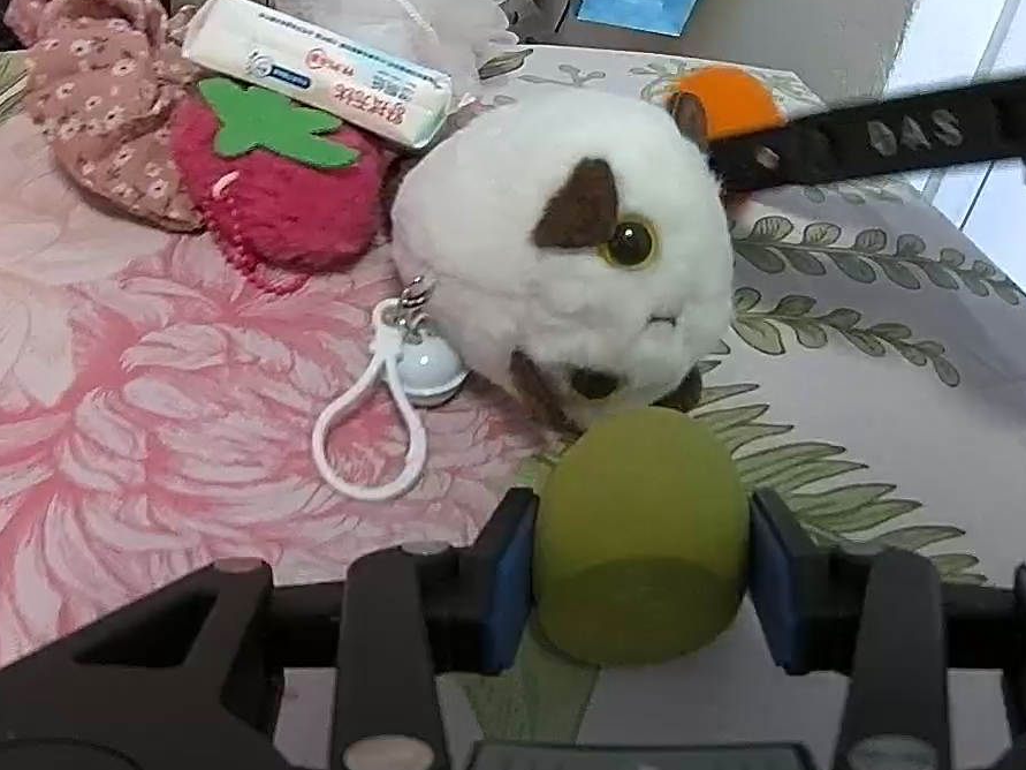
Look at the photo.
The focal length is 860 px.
If a laser dot intended for the red strawberry plush fell on the white plush animal, would the dot be off to the right or left of where it should be?

right

Of the olive-green egg-shaped sponge or the tissue pack, which one would someone be wrong to call the one on the left in this photo?

the olive-green egg-shaped sponge

At a constant speed, which of the tissue pack or the olive-green egg-shaped sponge would the camera reach later if heading straight for it?

the tissue pack

Which half of the photo would a careless crop have to discard to lose the tissue pack, left or right?

left

Scanning the picture right to left like Arabic text, which would you reach first, the white plush animal or the red strawberry plush?

the white plush animal

